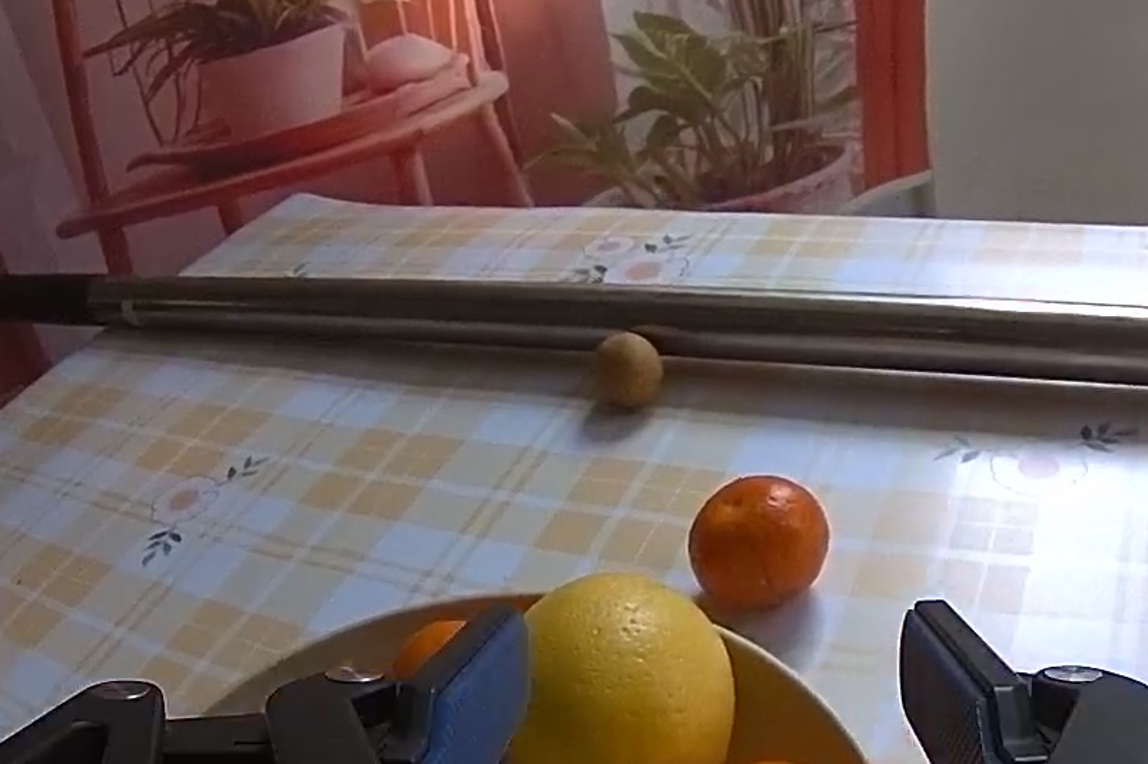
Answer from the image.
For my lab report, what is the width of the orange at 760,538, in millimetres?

39 millimetres wide.

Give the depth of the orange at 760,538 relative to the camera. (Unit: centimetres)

Roughly 28.5 centimetres.

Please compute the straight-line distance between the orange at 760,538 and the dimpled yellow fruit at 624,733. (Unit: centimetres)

Around 8.6 centimetres, point to point.

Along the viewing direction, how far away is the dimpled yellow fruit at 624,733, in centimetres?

Approximately 21.0 centimetres.

